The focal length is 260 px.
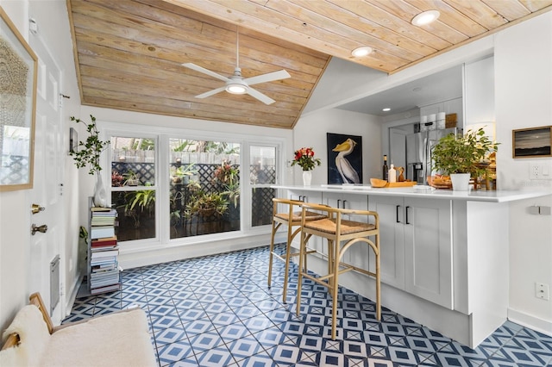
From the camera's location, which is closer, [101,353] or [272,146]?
[101,353]

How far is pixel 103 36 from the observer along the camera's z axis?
2602 millimetres

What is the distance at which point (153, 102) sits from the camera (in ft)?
11.4

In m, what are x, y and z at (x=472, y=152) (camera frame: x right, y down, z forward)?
(1.47, -0.23, 1.97)

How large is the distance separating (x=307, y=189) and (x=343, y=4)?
1687mm

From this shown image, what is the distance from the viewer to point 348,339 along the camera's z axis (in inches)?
74.3

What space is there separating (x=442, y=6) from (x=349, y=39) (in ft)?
2.24

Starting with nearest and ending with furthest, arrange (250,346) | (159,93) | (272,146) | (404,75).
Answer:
(250,346)
(404,75)
(159,93)
(272,146)

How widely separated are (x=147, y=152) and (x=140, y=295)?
1938mm

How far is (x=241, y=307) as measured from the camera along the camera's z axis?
7.80ft

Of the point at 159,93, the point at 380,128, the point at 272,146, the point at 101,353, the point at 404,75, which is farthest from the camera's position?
the point at 380,128

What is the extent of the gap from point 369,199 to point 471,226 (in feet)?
2.63

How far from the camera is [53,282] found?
192cm

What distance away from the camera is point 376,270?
6.84ft

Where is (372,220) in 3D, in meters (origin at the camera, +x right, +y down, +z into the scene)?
(0.87, 0.34, 2.39)

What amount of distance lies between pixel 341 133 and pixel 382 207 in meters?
3.12

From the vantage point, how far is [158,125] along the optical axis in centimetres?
366

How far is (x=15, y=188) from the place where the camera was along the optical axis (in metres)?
1.02

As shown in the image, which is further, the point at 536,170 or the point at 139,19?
the point at 139,19

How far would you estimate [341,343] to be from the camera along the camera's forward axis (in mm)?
1840

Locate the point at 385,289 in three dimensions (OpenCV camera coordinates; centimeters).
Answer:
(96, 94, 233)

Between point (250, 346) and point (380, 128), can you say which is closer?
point (250, 346)

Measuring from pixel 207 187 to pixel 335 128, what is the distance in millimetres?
2671
